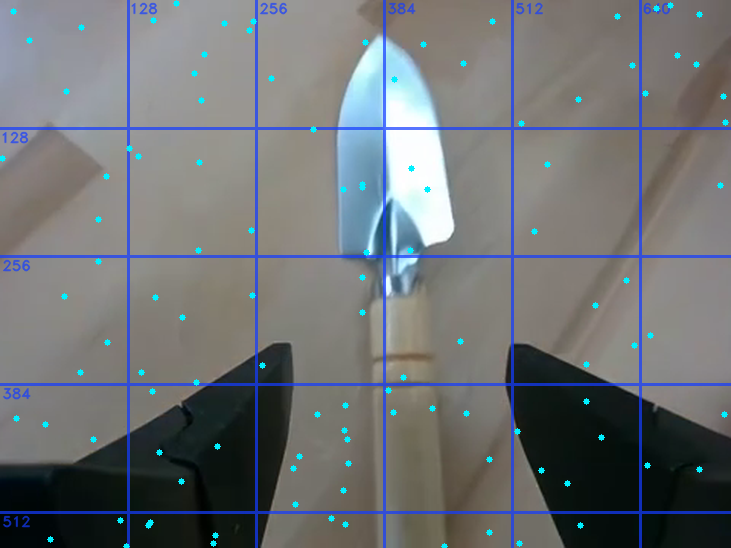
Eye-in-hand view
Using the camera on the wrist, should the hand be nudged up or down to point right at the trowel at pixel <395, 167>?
up

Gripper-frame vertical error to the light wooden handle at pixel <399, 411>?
down 0.8 inches

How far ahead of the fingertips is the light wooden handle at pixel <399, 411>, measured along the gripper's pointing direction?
approx. 0.5 inches

